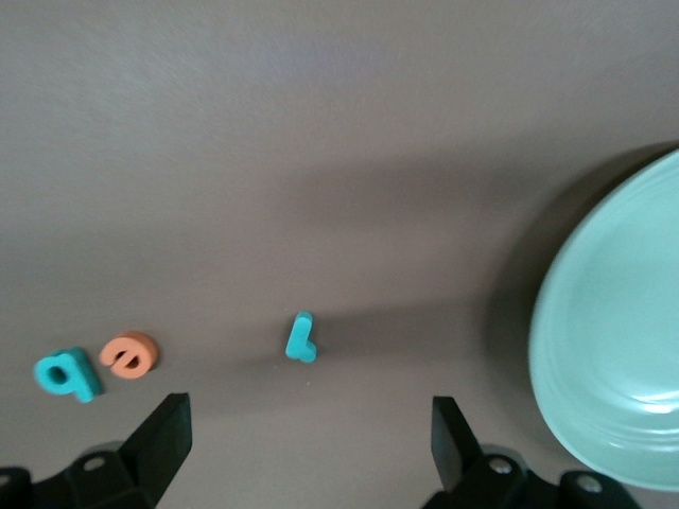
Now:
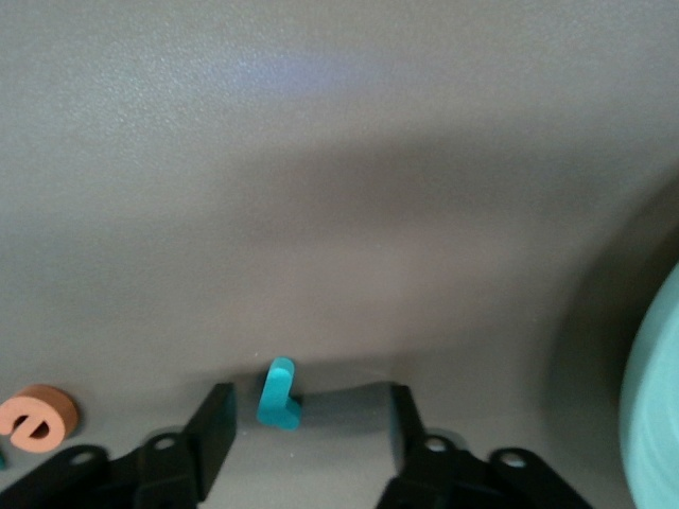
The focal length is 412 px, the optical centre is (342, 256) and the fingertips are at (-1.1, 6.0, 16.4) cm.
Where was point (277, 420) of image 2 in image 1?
[300, 355]
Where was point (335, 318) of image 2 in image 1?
[341, 284]
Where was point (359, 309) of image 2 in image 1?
[357, 277]
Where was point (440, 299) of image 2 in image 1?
[412, 271]
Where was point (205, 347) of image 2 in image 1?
[250, 303]
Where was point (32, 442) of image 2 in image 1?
[126, 371]
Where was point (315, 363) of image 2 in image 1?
[326, 314]
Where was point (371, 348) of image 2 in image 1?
[366, 305]
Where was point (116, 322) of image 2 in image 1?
[189, 286]
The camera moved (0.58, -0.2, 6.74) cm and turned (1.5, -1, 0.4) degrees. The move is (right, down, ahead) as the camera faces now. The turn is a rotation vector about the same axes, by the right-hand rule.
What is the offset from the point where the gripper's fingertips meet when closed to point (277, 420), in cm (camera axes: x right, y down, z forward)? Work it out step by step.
Match in image 1: (300, 355)
Lens distortion: small
Without the rotation = (300, 355) rotated by (-1.5, 1, -0.4) degrees = (308, 367)
Disparity in y = 367 - 420 = -53 px
Pixels from centre = 367 - 256 = 111 px
Depth = (focal length · move down - pixels from centre · move ahead) / disparity = (412 · (-0.2) - 111 · 6.74) / (-53) = (-82.4 - 748.14) / (-53) = -830.54 / (-53) = 15.7 cm
Right of the camera = (x - centre x) · depth / focal length = (277 - 342) · 15.7 / 412 = -2.5 cm
Down from the camera = (y - centre y) · depth / focal length = (420 - 256) · 15.7 / 412 = 6.2 cm
Offset = (right, down, depth) - fingertips = (-2.5, 6.2, 15.7) - (-1.1, 6.0, 16.4) = (-1.4, 0.2, -0.7) cm
Between the fingers? yes
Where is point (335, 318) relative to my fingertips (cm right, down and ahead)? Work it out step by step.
Match in image 1: (341, 284)
Lens distortion: small
Without the rotation = (341, 284) rotated by (-1.5, 1, -0.4) degrees = (348, 295)
Disparity in y = 295 - 318 = -23 px
Pixels from centre = 295 - 256 = 39 px
Depth = (focal length · move down - pixels from centre · move ahead) / disparity = (412 · (-0.2) - 39 · 6.74) / (-23) = (-82.4 - 262.86) / (-23) = -345.26 / (-23) = 15.0 cm
Right of the camera = (x - centre x) · depth / focal length = (335 - 342) · 15.0 / 412 = -0.3 cm
Down from the camera = (y - centre y) · depth / focal length = (318 - 256) · 15.0 / 412 = 2.3 cm
Offset = (right, down, depth) - fingertips = (-0.3, 2.3, 15.0) - (-1.1, 6.0, 16.4) = (0.8, -3.7, -1.4) cm
Between the fingers? no
